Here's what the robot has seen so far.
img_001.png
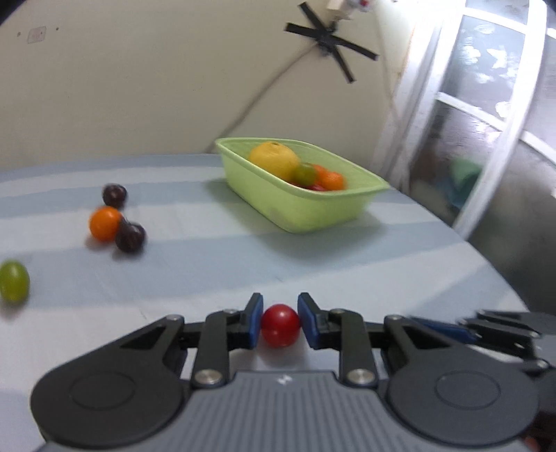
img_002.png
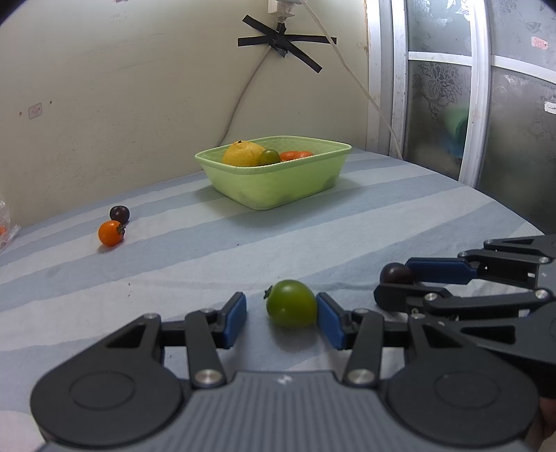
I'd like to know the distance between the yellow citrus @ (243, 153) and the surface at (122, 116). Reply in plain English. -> I'd say 26.5 cm.
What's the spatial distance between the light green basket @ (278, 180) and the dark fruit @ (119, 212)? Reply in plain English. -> ~19.7 cm
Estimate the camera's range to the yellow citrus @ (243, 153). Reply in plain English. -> Approximately 31.2 cm.
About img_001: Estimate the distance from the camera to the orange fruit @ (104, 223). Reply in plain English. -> 16.5 cm from the camera.
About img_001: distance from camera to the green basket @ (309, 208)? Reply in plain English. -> I'd estimate 22.8 cm.
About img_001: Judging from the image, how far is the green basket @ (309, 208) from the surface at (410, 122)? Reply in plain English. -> I'd say 51.0 cm.
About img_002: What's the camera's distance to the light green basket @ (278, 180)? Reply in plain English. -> Maybe 26.3 cm.
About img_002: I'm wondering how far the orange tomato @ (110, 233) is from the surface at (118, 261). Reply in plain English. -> Close to 3.9 cm.
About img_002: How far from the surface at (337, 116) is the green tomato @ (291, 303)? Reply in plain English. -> ~55.2 cm
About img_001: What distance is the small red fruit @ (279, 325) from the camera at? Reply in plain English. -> About 12.9 cm.
